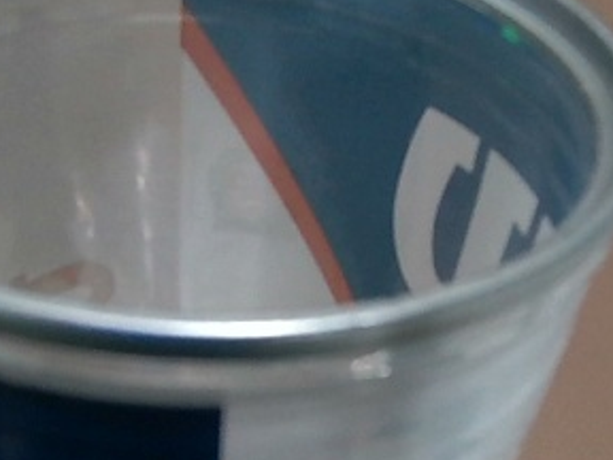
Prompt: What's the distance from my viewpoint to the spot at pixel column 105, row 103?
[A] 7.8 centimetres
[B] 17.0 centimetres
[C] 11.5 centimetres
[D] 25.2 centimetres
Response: B

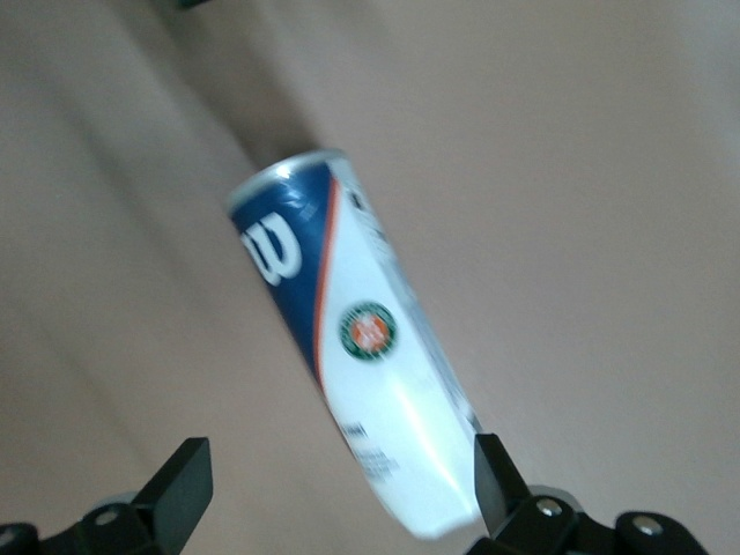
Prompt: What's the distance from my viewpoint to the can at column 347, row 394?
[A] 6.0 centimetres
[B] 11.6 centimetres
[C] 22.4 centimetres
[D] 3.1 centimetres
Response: C

